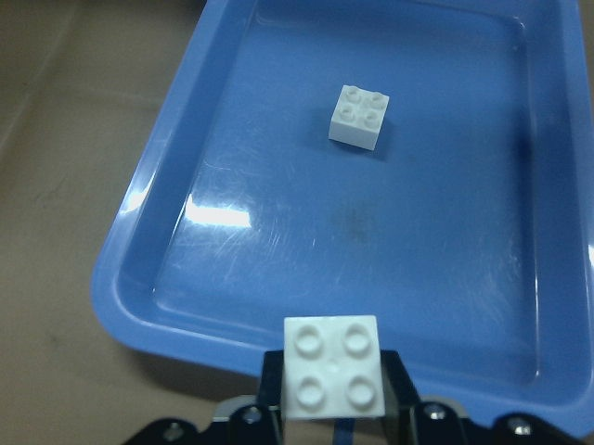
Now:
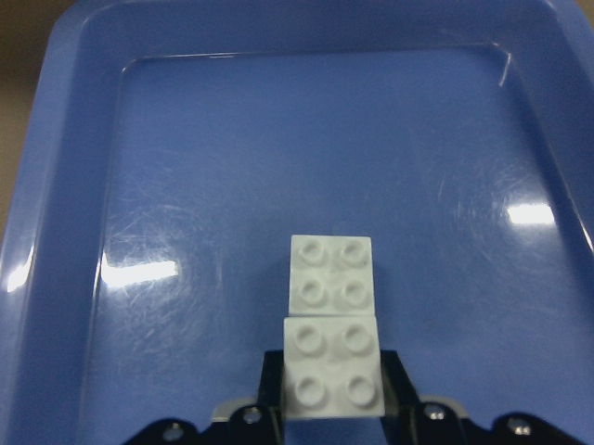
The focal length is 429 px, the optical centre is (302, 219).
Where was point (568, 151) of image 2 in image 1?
[538, 89]
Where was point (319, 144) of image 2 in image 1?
[375, 51]
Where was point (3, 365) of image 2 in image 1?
[179, 102]
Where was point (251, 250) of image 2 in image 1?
[317, 98]
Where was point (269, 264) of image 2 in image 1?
[325, 107]
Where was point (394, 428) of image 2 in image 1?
on the gripper
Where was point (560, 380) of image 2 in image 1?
[481, 206]
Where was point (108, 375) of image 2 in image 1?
[222, 136]
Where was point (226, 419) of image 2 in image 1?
on the gripper
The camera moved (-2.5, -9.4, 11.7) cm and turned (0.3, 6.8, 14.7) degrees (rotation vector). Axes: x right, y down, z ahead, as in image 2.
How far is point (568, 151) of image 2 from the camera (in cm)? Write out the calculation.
Match in image 1: (538, 89)
Lens distortion: small
With the camera's turn undone = (538, 89) rotated by (-0.3, -6.8, -14.7) degrees = (438, 51)
Shift in x = 438 − 568 = -130 px
Pixels from centre = 438 − 302 = 136 px
Depth = (focal length × move right − pixels from centre × move ahead) / shift = (429 × (-2.5) − 136 × 11.7) / (-130) = (-1072.5 − 1591.2) / (-130) = -2663.7 / (-130) = 20.5 cm
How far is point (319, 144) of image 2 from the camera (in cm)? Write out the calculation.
Match in image 1: (375, 51)
Lens distortion: small
With the camera's turn undone = (375, 51) rotated by (-0.3, -6.8, -14.7) degrees = (280, 48)
Shift in y = 48 − 144 = -96 px
Pixels from centre = 48 − 219 = -171 px
Depth = (focal length × move down − pixels from centre × move ahead) / shift = (429 × (-9.4) − (-171) × 11.7) / (-96) = (-4032.6 − (-2000.7)) / (-96) = -2031.9 / (-96) = 21.2 cm
